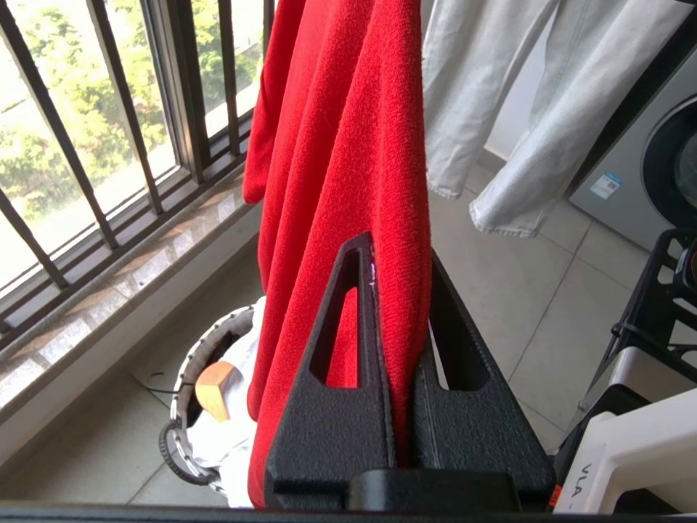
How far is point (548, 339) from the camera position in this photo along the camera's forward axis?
1531 millimetres

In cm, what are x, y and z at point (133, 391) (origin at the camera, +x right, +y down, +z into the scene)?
(-57.7, 34.7, 124.0)

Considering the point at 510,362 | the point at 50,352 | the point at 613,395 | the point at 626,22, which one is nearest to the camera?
the point at 613,395

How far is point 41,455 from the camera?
44.35 inches

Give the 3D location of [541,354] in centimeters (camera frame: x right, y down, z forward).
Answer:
(61.3, 29.8, 150.2)

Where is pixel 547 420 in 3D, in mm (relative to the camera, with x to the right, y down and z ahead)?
(585, 472, 1389)

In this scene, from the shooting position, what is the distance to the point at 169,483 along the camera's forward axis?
114.0cm

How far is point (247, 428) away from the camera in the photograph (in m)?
0.899

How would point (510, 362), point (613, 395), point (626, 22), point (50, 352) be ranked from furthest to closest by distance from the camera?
point (510, 362), point (50, 352), point (626, 22), point (613, 395)

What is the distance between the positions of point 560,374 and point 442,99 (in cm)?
96.3

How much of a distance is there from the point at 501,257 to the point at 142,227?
1.176m

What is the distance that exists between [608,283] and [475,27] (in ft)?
3.817

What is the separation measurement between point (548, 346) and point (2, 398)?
146.2 cm

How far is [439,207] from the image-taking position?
1.748 metres

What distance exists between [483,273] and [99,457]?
127.0 centimetres

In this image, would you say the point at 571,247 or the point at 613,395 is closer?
the point at 613,395

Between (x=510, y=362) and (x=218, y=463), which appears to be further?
(x=510, y=362)

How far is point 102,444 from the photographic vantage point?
1.163 meters

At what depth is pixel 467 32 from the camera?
88.8 centimetres

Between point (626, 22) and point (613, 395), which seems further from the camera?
point (626, 22)

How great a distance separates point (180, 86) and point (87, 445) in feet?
2.945

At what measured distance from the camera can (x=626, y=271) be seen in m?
1.676

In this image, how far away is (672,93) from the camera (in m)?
1.323
